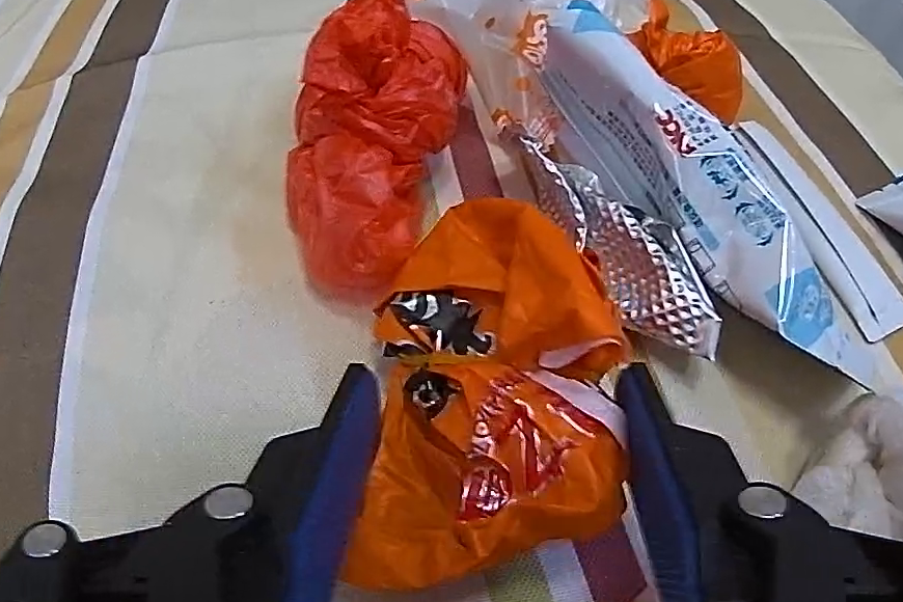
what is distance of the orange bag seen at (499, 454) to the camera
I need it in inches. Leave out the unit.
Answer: 4.0
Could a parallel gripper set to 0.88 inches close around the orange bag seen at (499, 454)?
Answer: No
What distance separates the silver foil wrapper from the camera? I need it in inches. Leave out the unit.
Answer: 5.8
